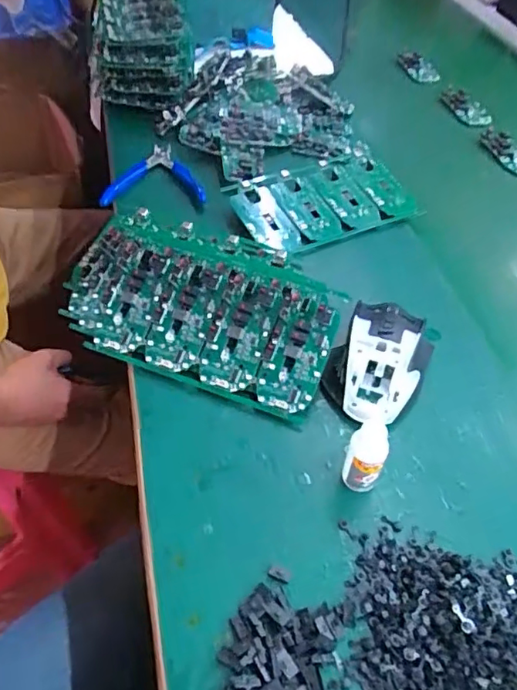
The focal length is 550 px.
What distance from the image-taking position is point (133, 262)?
467 millimetres

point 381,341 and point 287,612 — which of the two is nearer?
point 287,612

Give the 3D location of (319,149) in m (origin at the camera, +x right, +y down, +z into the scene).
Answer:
(0.073, -0.235, 0.658)

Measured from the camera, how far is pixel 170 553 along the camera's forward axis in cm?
34.6

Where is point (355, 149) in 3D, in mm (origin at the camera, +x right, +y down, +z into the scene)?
(111, -224, 628)

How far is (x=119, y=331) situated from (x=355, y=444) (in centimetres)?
21.3

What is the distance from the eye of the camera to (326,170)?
598 millimetres

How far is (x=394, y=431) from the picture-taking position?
410mm

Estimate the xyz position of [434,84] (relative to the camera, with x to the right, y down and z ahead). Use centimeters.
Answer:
(26.5, -39.2, 82.5)

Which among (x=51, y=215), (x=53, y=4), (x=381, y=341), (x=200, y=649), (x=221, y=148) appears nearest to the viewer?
(x=200, y=649)

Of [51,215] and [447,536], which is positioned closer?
[447,536]

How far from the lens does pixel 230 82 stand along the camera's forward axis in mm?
676

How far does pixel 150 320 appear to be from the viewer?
1.465ft

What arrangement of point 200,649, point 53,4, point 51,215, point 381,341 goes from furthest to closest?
point 51,215 > point 53,4 > point 381,341 > point 200,649

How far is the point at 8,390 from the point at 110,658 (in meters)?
0.29

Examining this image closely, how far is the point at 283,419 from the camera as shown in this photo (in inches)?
16.04

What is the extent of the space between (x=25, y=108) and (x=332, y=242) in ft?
3.02

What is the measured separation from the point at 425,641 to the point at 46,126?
118.5 centimetres

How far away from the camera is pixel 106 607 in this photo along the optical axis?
0.51m

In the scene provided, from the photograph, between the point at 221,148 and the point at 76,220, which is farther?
the point at 76,220

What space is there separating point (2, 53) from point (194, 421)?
0.98m

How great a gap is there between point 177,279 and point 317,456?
0.593 ft

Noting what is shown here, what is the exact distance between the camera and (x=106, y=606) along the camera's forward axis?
50.6cm
